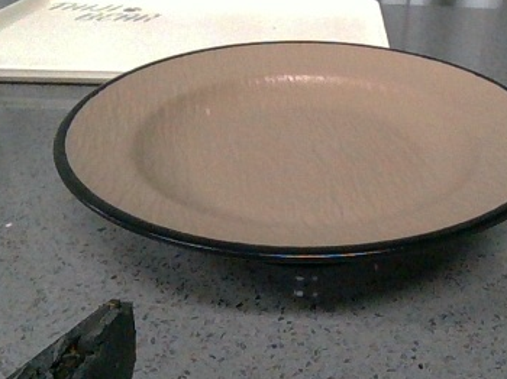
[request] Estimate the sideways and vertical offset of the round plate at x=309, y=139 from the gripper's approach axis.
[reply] Move the gripper 0.3 in left and 2.5 in down.
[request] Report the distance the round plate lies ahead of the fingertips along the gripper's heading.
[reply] 8.1 in or so.
